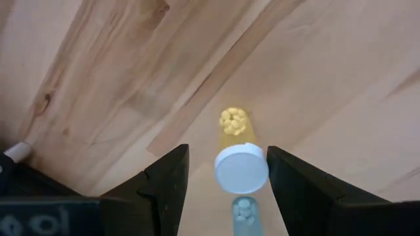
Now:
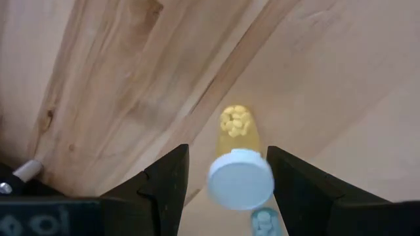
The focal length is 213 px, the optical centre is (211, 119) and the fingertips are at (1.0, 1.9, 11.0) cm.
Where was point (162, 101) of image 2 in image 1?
[160, 91]
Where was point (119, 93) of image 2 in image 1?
[120, 82]
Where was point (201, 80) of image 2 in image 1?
[198, 76]
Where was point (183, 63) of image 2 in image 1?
[184, 57]
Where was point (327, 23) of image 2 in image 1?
[310, 35]
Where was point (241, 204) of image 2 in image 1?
[238, 188]
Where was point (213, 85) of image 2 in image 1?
[208, 81]
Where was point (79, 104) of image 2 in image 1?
[79, 90]
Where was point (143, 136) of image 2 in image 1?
[139, 123]
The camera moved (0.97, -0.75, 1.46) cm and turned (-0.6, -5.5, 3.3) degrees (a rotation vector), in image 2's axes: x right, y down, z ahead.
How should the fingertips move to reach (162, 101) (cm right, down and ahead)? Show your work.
Same point in image 1: (160, 91)
Lens distortion: small
With the camera's turn undone = (160, 91) rotated by (0.6, 5.5, -3.3) degrees = (180, 92)
Shift in x = 180 − 162 = 18 px
Pixels from centre = 180 − 211 = -31 px
Depth = (focal length × move right − pixels from centre × move ahead) ÷ shift = (213 × 0.97 − (-31) × 1.46) ÷ 18 = (206.61 − (-45.26)) ÷ 18 = 251.87 ÷ 18 = 14.0 cm
Right of the camera = (x − centre x) × depth ÷ focal length = (162 − 211) × 14.0 ÷ 213 = -3.2 cm
Down from the camera = (y − centre y) × depth ÷ focal length = (101 − 119) × 14.0 ÷ 213 = -1.2 cm
From the fingertips = (right, down, depth) − fingertips = (-3.2, -1.2, 14.0) − (1.0, 1.9, 11.0) = (-4.2, -3.1, 3.0) cm
Would the fingertips close on that exact spot? no
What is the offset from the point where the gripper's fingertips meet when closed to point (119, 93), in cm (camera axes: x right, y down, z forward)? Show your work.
Same point in image 1: (120, 82)
Lens distortion: small
With the camera's turn undone = (120, 82) rotated by (0.6, 5.5, -3.3) degrees = (141, 86)
Shift in x = 141 − 119 = 22 px
Pixels from centre = 141 − 211 = -70 px
Depth = (focal length × move right − pixels from centre × move ahead) ÷ shift = (213 × 0.97 − (-70) × 1.46) ÷ 22 = (206.61 − (-102.2)) ÷ 22 = 308.81 ÷ 22 = 14.0 cm
Right of the camera = (x − centre x) × depth ÷ focal length = (119 − 211) × 14.0 ÷ 213 = -6.0 cm
Down from the camera = (y − centre y) × depth ÷ focal length = (93 − 119) × 14.0 ÷ 213 = -1.7 cm
From the fingertips = (right, down, depth) − fingertips = (-6.0, -1.7, 14.0) − (1.0, 1.9, 11.0) = (-7.0, -3.6, 3.0) cm
Would the fingertips close on that exact spot? no
